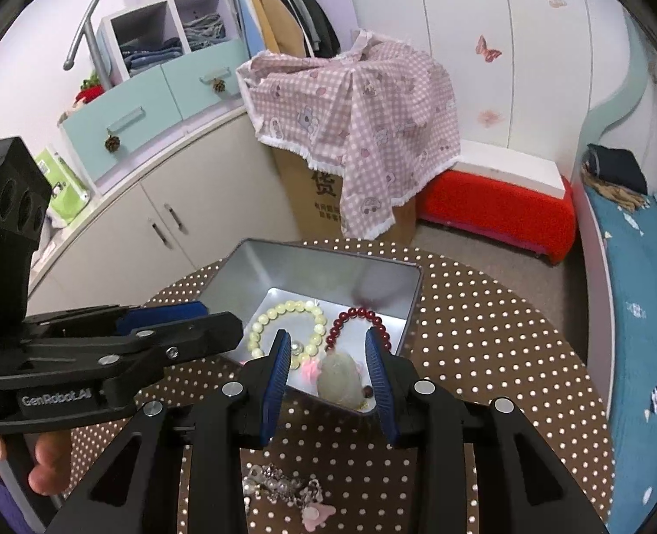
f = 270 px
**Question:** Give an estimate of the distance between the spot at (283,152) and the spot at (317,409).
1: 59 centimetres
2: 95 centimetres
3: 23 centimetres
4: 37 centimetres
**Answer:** 2

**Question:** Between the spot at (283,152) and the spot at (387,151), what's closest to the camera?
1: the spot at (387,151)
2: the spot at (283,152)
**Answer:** 1

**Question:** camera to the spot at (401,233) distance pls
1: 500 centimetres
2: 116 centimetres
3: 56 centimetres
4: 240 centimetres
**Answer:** 2

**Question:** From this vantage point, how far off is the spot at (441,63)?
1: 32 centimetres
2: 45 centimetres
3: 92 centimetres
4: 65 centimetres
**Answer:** 3

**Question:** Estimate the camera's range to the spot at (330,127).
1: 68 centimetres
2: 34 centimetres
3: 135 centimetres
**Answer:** 1

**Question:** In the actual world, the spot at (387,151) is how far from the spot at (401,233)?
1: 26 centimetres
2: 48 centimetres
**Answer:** 2

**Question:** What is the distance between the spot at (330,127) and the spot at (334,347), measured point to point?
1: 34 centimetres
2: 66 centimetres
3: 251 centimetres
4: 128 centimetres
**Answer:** 2

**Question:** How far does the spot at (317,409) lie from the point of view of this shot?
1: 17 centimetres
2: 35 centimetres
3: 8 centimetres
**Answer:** 1

